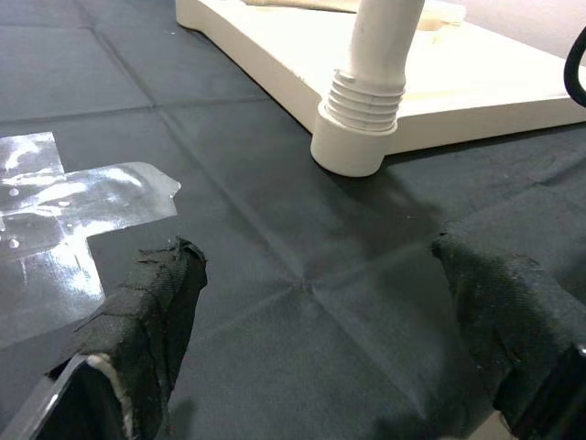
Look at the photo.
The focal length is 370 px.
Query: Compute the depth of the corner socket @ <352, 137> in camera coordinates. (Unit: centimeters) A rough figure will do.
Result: 24 cm or so.
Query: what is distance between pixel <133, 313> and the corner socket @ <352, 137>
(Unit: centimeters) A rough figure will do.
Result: Around 20 cm, point to point.
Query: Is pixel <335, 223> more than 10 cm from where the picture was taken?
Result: Yep
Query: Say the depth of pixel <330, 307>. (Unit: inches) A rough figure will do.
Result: It's roughly 7 in from the lens.
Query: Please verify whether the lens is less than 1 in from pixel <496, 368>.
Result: Nope
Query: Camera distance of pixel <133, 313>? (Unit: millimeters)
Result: Close to 67 mm.
